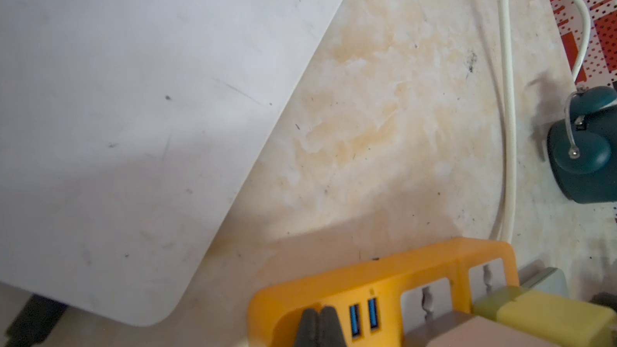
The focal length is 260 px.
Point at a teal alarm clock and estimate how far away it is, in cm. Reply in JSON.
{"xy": [604, 144], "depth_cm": 22.1}
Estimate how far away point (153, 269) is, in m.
0.09
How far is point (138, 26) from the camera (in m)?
0.10
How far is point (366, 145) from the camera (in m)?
0.16
